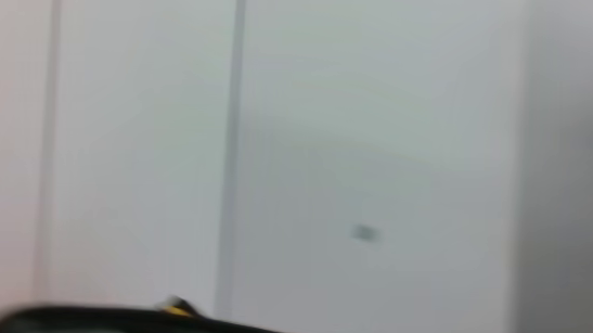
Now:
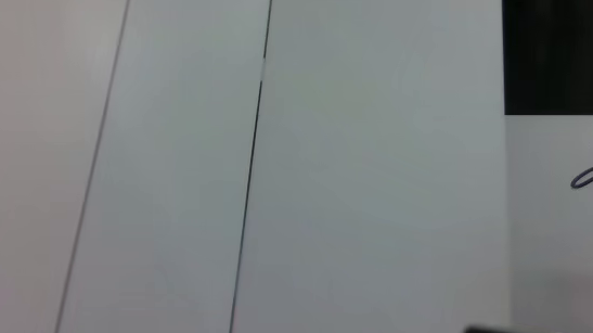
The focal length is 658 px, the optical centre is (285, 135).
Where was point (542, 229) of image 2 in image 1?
out of view
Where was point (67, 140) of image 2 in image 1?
out of view
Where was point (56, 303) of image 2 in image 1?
[44, 54]
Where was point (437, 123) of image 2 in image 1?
out of view
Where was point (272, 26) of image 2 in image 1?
out of view
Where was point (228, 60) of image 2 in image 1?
out of view
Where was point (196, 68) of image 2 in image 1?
out of view
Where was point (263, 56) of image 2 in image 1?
out of view
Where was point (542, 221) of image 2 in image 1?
out of view
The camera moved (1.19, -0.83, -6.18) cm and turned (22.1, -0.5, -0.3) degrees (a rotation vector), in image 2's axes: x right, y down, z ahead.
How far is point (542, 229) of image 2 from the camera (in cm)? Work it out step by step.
In image 1: out of view, so can't triangulate
Depth ≈ 138.7 cm
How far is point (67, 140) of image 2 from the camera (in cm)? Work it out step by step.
In image 1: out of view, so can't triangulate
Depth ≈ 57.4 cm
